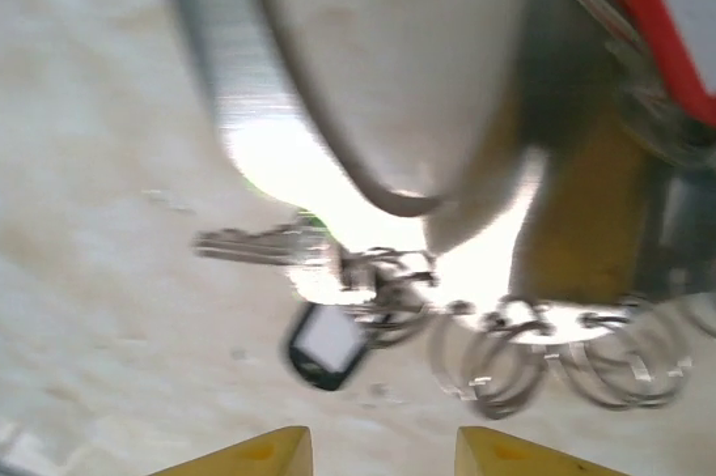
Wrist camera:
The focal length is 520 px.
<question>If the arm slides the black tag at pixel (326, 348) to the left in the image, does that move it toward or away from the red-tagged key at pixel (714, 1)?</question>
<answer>away from</answer>
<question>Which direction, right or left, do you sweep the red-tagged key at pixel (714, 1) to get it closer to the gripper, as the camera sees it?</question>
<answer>left</answer>
